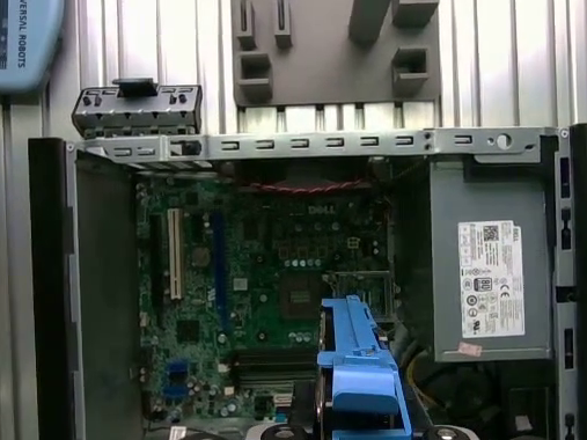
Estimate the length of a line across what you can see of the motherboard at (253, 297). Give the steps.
Physical size: about 24.3 cm
Opposite edges: (141, 300), (394, 294)
Size in the image = sqrt((394 - 141)^2 + (300 - 294)^2) = 253 px
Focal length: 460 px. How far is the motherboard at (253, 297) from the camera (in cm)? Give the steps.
Depth = focal length * physical size / size in the image = 460 * 24.3 / 253 = 44.2 cm
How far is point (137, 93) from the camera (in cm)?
33.1
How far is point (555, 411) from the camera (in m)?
0.304
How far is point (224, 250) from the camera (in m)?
0.440
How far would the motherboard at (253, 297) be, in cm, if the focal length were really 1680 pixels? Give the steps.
Depth = focal length * physical size / size in the image = 1680 * 24.3 / 253 = 161.4 cm
